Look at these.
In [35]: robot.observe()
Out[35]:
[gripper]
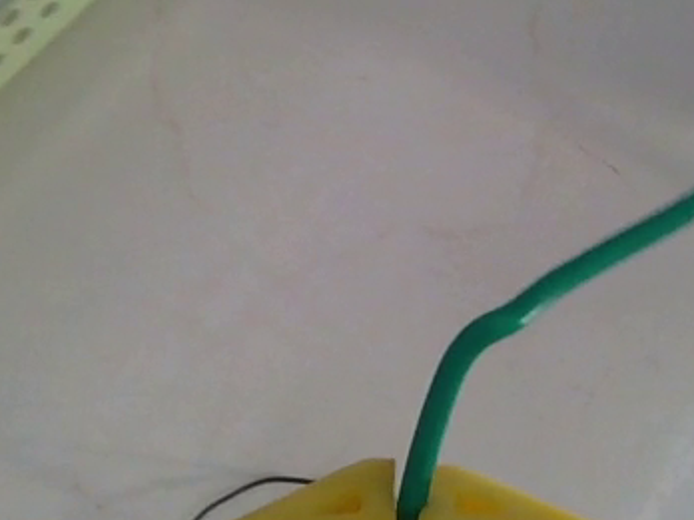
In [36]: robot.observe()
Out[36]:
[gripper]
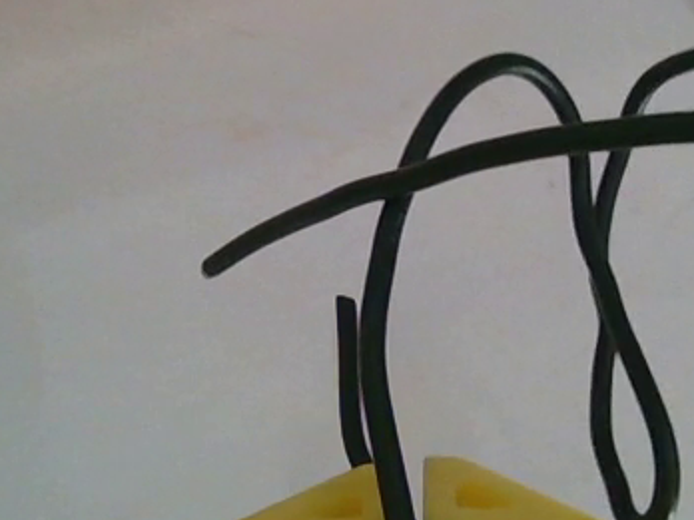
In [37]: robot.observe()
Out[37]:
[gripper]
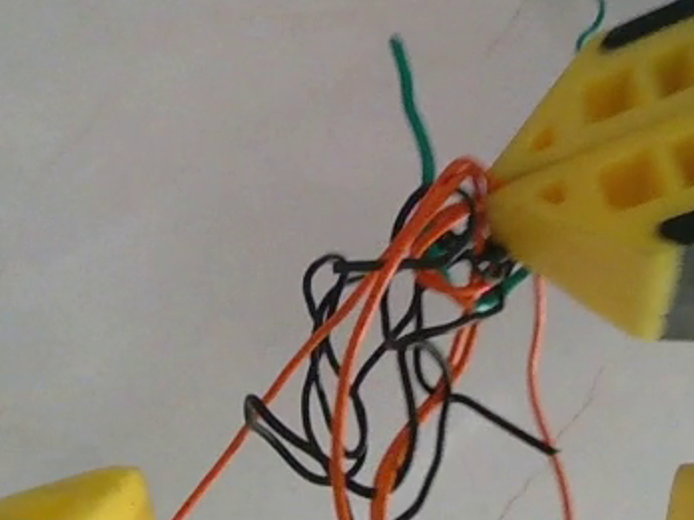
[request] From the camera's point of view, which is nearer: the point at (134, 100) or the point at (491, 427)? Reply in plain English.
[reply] It looks like the point at (134, 100) is nearer.
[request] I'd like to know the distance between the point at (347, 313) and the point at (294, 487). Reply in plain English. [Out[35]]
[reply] Looks like 2.7 inches.
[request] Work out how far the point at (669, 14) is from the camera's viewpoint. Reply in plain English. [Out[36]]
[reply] 9.2 inches from the camera.
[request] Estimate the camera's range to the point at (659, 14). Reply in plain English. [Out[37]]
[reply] About 5.6 inches from the camera.
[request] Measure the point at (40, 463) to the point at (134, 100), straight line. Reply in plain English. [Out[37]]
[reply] Approximately 4.3 inches.
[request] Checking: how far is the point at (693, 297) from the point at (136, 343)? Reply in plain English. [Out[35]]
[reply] Close to 9.0 inches.
